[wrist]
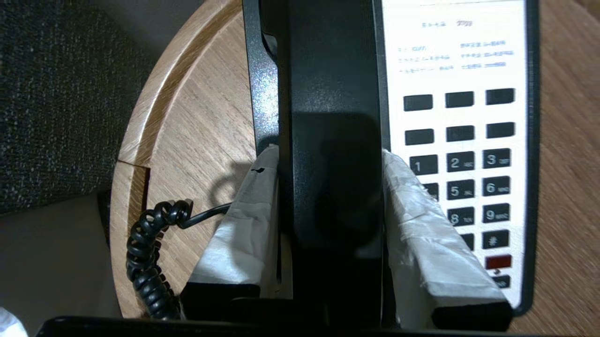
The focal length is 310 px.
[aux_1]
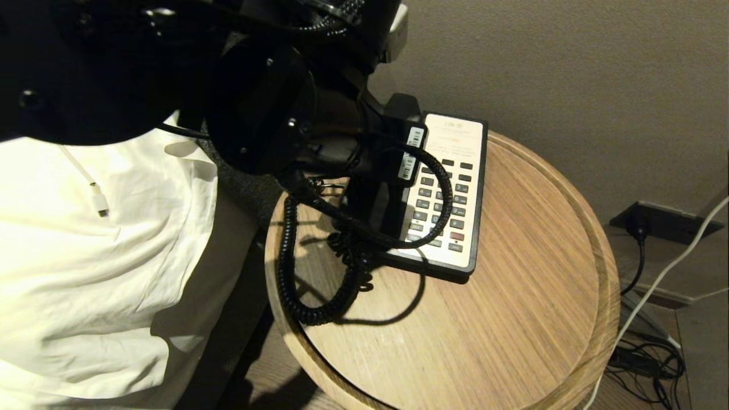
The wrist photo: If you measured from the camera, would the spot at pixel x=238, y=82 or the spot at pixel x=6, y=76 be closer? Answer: the spot at pixel x=238, y=82
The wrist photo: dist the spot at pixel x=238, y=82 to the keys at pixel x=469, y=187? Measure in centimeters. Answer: roughly 15.3 centimetres
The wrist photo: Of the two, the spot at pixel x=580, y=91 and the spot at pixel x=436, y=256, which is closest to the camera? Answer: the spot at pixel x=436, y=256
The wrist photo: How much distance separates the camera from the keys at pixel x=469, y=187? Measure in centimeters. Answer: roughly 16.3 centimetres
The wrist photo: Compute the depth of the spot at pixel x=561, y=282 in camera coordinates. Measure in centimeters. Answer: roughly 21.3 centimetres
